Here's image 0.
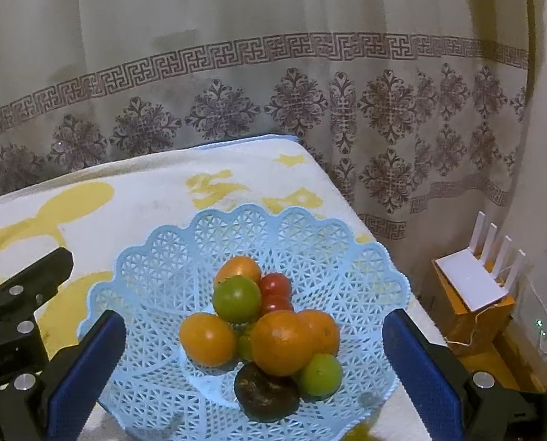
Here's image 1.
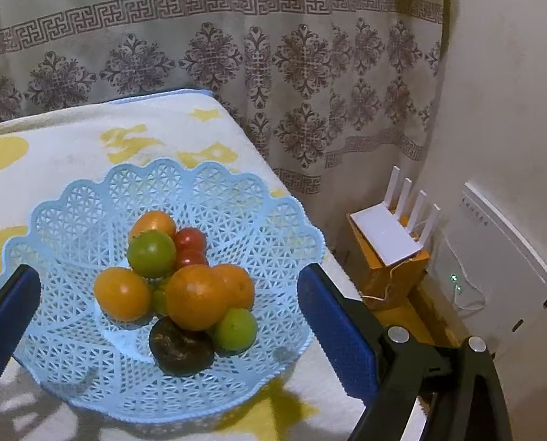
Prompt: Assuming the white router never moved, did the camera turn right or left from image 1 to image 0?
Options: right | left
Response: left

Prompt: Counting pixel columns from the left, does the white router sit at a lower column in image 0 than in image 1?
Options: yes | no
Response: no

